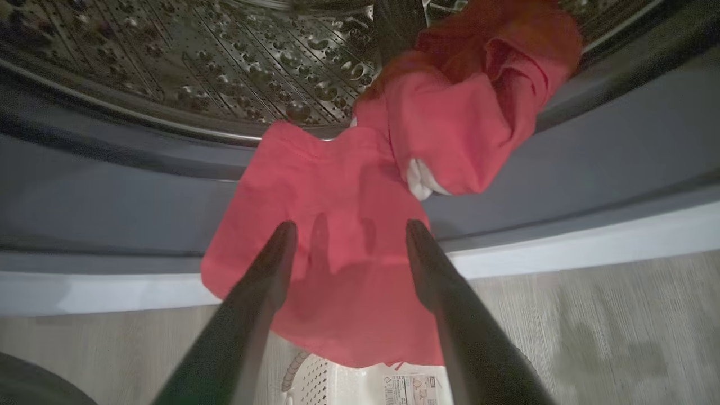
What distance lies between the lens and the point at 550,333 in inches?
19.10

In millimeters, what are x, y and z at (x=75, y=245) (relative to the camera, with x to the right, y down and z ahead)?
(-152, 17, 140)

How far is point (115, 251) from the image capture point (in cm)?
15.2

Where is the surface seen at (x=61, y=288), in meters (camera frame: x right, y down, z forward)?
(-0.214, 0.054, 0.186)

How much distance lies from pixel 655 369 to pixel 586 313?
0.151m

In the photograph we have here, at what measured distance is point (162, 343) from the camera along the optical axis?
50.5 cm

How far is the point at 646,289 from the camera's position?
0.498 meters

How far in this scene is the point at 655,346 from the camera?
0.469m

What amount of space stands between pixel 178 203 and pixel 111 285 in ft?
0.330

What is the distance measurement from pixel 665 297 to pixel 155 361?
969 mm

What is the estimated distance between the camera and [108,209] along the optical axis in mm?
154

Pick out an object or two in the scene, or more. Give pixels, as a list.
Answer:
- hanging clothes (343, 292)
- drum ring (84, 207)

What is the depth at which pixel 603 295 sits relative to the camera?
0.499 meters

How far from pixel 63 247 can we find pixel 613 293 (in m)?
0.743

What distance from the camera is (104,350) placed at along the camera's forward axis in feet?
1.639
